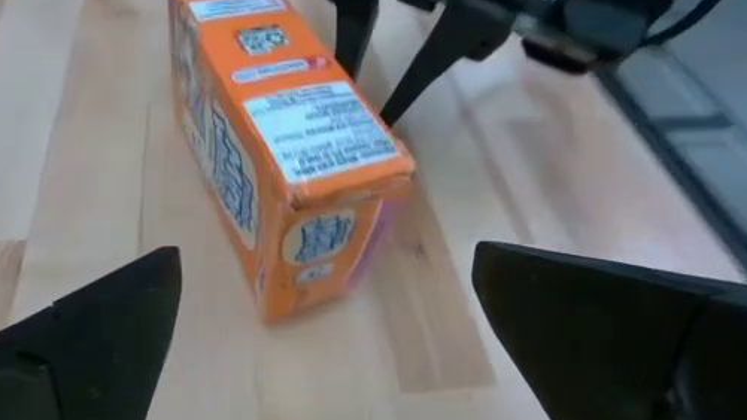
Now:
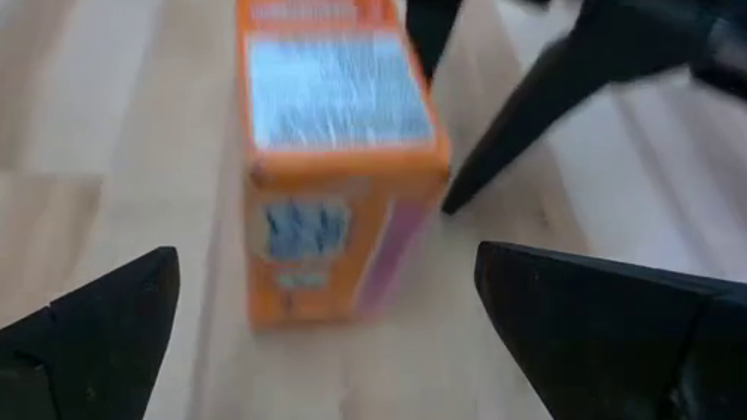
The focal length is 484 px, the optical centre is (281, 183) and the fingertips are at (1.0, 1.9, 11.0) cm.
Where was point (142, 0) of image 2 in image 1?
[51, 59]
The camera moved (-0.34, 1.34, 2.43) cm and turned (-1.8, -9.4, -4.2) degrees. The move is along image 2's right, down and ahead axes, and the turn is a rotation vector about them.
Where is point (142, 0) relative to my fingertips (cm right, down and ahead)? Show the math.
Match in image 1: (51, 59)
Lens distortion: small
With the camera's turn undone = (51, 59) rotated by (1.8, 9.4, 4.2) degrees = (150, 38)
Disparity in y = 38 - 0 = 38 px
Pixels from centre = 38 - 183 = -145 px
Depth = (focal length × move down - pixels from centre × move ahead) / disparity = (484 × 1.34 - (-145) × 2.43) / 38 = (648.56 - (-352.35)) / 38 = 1000.91 / 38 = 26.3 cm
Right of the camera = (x - centre x) × depth / focal length = (142 - 281) × 26.3 / 484 = -7.6 cm
Down from the camera = (y - centre y) × depth / focal length = (0 - 183) × 26.3 / 484 = -9.9 cm
From the fingertips = (right, down, depth) - fingertips = (-7.6, -9.9, 26.3) - (1.0, 1.9, 11.0) = (-8.6, -11.8, 15.3) cm
Between the fingers? no
